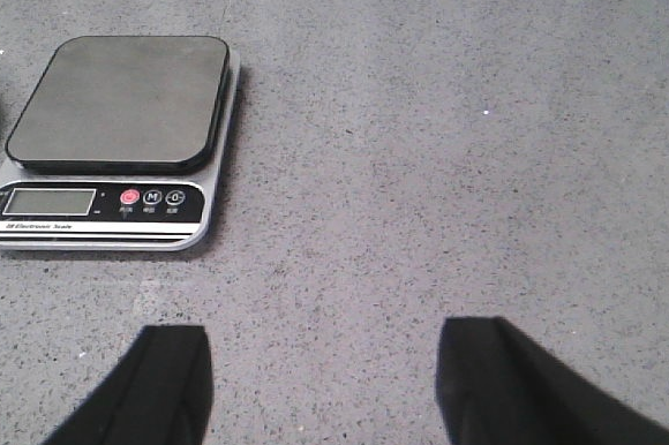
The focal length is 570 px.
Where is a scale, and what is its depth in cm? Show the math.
Pixel: (115, 145)
Edges: (6, 143), (224, 143)
Apparent size = 224 - 6 = 218 px
Physical size ≈ 14.3 cm
Distance from the camera = focal length · physical size / apparent size = 570 · 14.3 / 218 = 37.4 cm
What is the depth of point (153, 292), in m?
0.344
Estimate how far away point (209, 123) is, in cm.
38.7
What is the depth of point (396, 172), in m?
0.403
